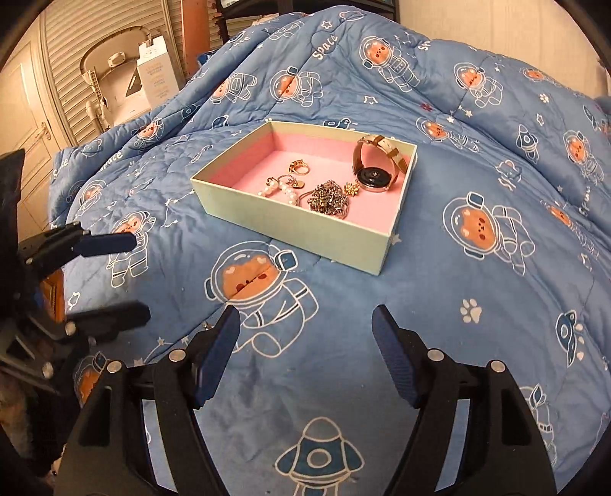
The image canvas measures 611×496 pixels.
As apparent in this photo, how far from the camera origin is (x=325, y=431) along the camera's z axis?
0.349ft

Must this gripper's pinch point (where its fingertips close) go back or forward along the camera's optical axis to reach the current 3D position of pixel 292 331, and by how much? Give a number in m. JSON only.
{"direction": "forward", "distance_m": 0.027}

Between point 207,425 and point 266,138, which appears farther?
point 266,138

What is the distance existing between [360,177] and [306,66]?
29.8cm

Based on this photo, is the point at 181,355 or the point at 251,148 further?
the point at 251,148

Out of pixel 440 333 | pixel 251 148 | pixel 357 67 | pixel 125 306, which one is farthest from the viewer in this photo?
pixel 357 67

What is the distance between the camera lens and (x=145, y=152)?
0.421m

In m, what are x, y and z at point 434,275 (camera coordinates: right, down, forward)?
(0.104, 0.023, 0.168)

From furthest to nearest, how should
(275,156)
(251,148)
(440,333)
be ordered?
(275,156)
(251,148)
(440,333)

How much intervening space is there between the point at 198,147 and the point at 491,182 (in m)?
0.463

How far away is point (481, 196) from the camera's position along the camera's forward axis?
0.201 m

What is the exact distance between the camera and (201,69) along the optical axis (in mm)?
456

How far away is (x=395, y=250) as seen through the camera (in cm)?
19.1

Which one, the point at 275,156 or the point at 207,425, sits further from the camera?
the point at 275,156

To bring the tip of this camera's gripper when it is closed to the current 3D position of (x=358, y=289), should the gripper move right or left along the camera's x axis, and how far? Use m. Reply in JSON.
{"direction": "right", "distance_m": 0.039}

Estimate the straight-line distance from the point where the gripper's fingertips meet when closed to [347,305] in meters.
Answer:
0.047

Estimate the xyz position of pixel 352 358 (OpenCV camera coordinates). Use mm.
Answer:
(31, 72, 137)

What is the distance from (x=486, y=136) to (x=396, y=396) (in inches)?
17.31

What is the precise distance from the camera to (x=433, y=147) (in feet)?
0.860

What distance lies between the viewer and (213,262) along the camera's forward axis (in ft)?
0.659

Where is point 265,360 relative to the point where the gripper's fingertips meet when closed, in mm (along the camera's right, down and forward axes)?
(-27, 40, 13)

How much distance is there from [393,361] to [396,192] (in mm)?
201

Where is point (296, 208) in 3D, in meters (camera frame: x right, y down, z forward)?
(-0.006, -0.027, 0.168)

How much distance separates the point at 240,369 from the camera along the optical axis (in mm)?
139

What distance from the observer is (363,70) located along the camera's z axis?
353 millimetres

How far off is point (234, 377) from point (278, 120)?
0.422 m

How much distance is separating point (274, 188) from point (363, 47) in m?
0.359
